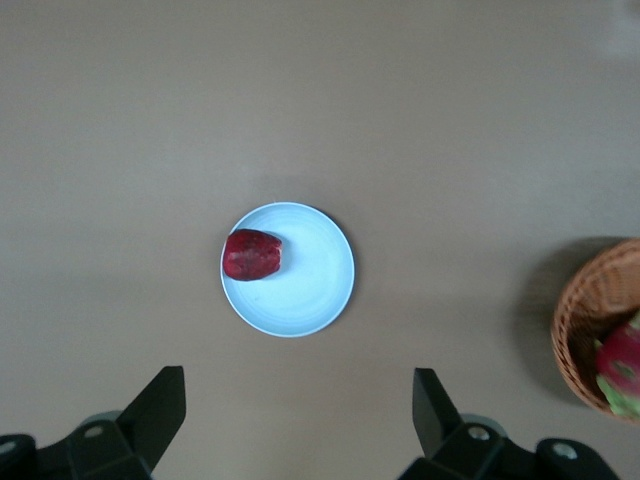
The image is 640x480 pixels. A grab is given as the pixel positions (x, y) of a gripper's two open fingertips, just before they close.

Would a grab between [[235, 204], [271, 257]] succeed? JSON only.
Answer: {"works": false, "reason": "finger_hits_object"}

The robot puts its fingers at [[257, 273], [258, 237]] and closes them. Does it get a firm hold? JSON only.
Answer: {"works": false, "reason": "too_narrow"}

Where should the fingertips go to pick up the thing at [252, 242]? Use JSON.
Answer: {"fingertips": [[247, 224], [252, 284]]}

